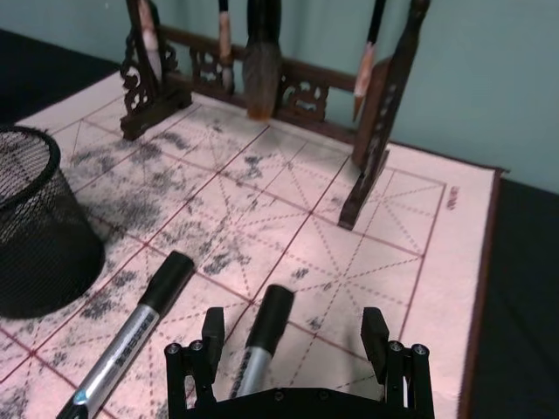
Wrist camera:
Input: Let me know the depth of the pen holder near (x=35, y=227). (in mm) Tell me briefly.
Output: The z-distance from the camera to the pen holder near (x=35, y=227) is 197 mm.
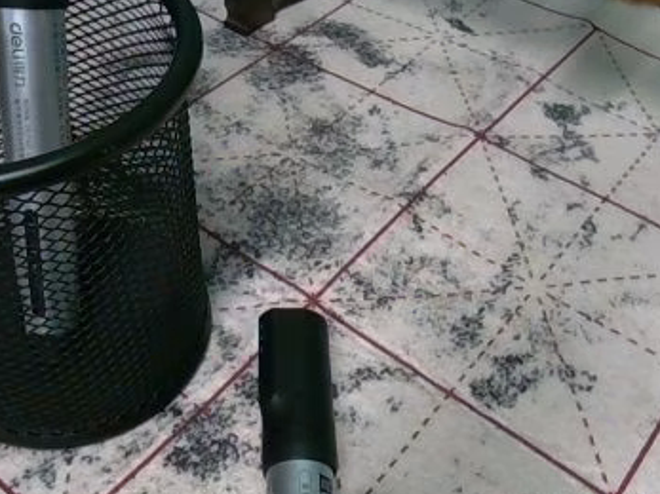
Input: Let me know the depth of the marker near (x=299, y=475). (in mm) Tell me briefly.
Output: The z-distance from the camera to the marker near (x=299, y=475) is 155 mm.
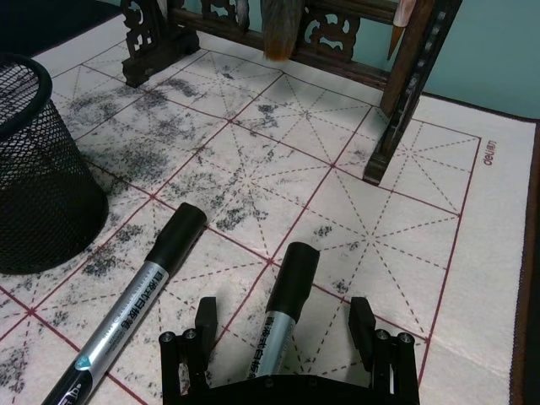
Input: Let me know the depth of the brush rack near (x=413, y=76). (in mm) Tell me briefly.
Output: The z-distance from the camera to the brush rack near (x=413, y=76) is 222 mm.
